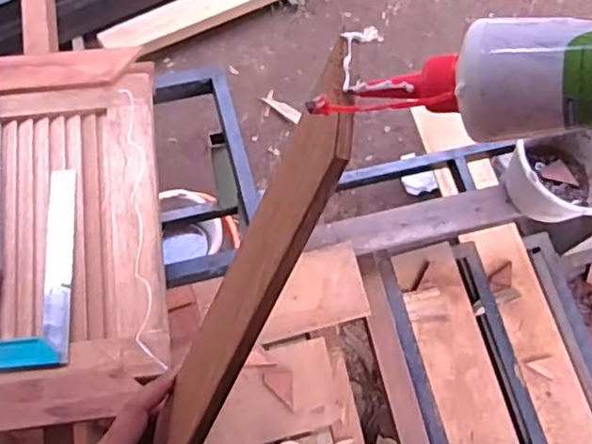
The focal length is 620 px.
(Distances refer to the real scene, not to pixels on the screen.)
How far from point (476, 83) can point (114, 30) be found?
2363 mm

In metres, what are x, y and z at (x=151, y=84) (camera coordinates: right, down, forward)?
(-0.247, -0.234, 1.038)

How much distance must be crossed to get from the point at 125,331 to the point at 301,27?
1899 millimetres

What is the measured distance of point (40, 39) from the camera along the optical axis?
112.6 centimetres

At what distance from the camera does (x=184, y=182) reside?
2.375 m

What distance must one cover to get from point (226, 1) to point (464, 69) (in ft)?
7.583

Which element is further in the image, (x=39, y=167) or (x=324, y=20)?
(x=324, y=20)

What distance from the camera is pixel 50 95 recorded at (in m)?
1.026

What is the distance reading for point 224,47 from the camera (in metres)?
2.508

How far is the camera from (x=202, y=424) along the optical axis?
1.345 ft

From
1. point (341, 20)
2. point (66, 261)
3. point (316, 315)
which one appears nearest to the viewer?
point (66, 261)

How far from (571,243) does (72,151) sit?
1.555m

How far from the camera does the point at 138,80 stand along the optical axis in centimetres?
103.3

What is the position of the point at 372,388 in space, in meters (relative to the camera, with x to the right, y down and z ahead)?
(0.255, 0.562, 2.087)

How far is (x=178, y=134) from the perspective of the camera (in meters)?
2.352

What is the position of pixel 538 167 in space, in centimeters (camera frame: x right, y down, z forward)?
(61.0, -13.7, 155.5)

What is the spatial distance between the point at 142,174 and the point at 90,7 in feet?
5.262

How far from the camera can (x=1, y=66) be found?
102.9 centimetres

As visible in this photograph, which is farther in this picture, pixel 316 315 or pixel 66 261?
pixel 316 315

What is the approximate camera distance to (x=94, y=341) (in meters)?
0.888

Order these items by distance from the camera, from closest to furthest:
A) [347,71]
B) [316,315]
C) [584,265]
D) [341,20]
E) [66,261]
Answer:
[347,71], [66,261], [316,315], [584,265], [341,20]

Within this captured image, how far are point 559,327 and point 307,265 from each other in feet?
2.944

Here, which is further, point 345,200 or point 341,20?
point 341,20
